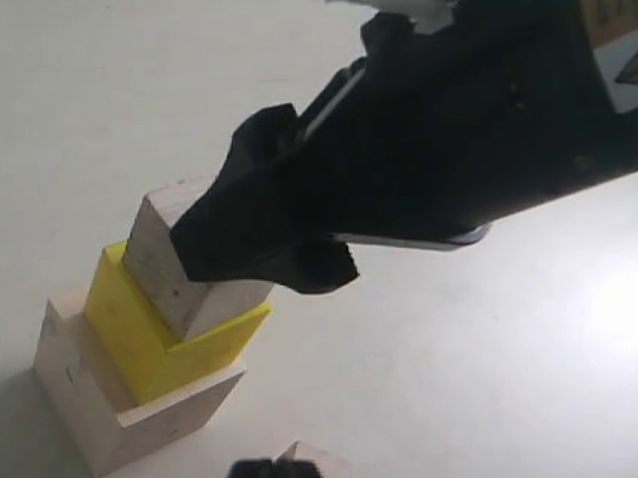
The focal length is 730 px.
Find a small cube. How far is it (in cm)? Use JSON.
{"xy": [115, 430], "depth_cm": 37.0}
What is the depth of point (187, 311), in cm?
31.1
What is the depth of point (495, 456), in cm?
53.7
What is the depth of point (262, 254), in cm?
24.6
